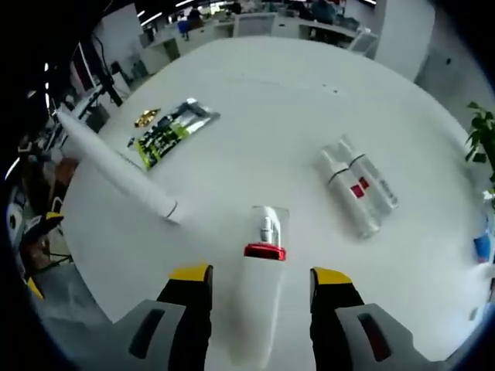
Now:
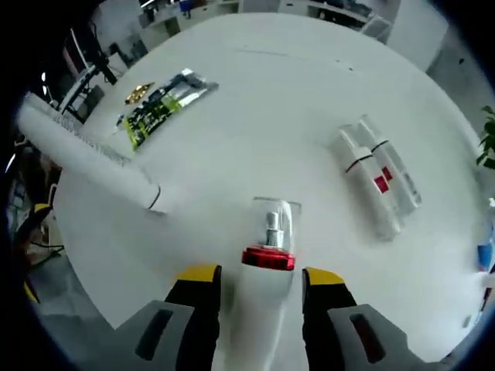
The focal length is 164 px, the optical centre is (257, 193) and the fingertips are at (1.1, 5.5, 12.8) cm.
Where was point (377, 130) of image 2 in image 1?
[353, 147]
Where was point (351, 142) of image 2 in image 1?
[330, 159]
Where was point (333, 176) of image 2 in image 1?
[317, 188]
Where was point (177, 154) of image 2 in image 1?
[187, 174]
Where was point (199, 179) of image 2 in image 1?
[207, 195]
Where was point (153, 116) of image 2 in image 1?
[164, 140]
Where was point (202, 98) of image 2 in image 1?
[206, 126]
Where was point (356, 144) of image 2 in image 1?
[335, 161]
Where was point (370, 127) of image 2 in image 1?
[349, 145]
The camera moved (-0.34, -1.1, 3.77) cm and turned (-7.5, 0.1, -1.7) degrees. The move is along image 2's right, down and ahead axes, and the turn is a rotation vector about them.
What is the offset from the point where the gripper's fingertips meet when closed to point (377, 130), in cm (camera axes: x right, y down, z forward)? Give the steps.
In image 1: (353, 147)
Lens distortion: too large to triangulate
Depth by eye ≈ 13.9 cm
Right of the camera ≈ 13.6 cm
Down from the camera ≈ -7.2 cm
Offset = (right, down, depth) - fingertips = (13.6, -7.2, 13.9) - (1.1, 5.5, 12.8) = (12.5, -12.7, 1.1) cm
Between the fingers? no
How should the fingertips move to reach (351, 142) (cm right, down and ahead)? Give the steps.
In image 1: (330, 159)
Lens distortion: too large to triangulate
Depth by eye ≈ 13.9 cm
Right of the camera ≈ 9.5 cm
Down from the camera ≈ -5.1 cm
Offset = (right, down, depth) - fingertips = (9.5, -5.1, 13.9) - (1.1, 5.5, 12.8) = (8.4, -10.6, 1.1) cm
Between the fingers? no
